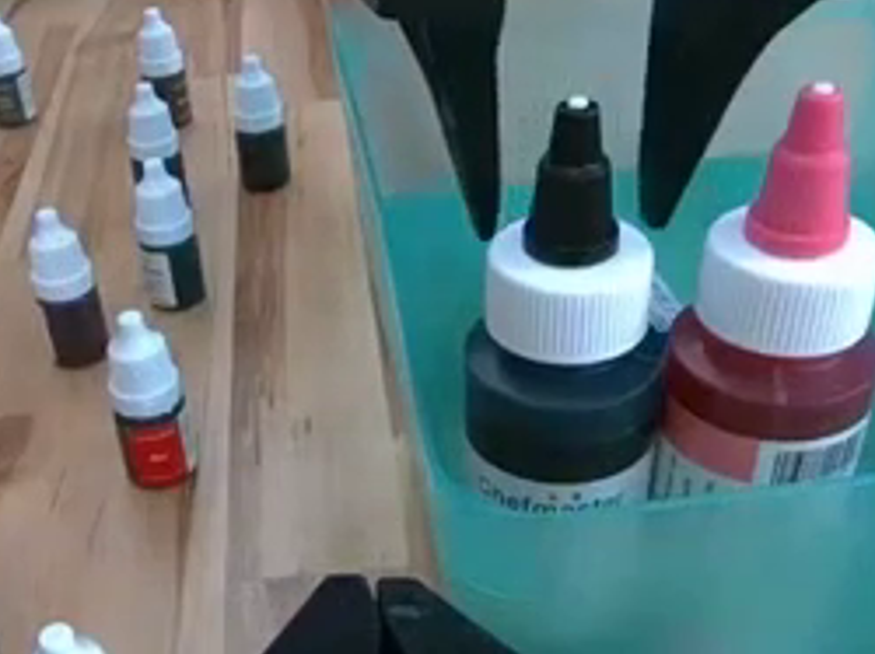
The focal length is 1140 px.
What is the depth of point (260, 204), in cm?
41.6
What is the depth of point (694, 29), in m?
0.289
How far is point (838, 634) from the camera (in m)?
0.213
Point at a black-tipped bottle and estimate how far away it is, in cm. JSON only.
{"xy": [561, 347], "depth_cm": 18.7}
